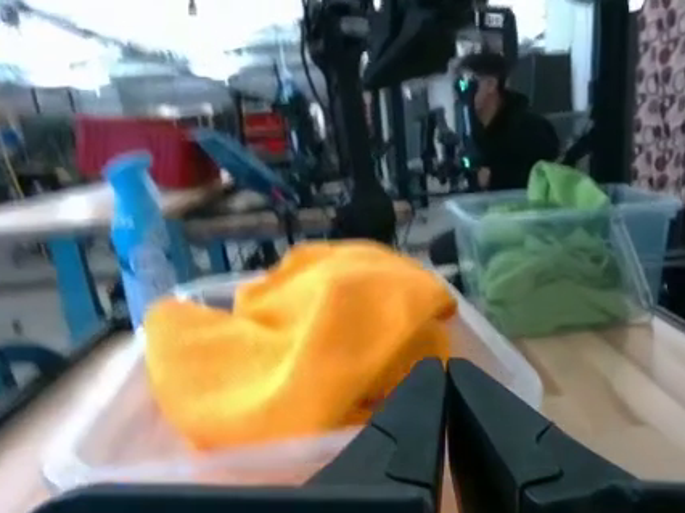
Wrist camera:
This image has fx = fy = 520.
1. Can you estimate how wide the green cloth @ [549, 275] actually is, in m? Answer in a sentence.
From the image, the width of the green cloth @ [549, 275] is estimated at 0.148 m.
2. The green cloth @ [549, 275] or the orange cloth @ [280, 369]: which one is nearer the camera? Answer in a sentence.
Checking the green cloth @ [549, 275] against the orange cloth @ [280, 369], the one with less depth is the orange cloth.
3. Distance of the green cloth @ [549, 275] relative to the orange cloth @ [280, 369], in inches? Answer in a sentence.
Between the orange cloth @ [280, 369] and the green cloth @ [549, 275], the distance is 17.7 in.
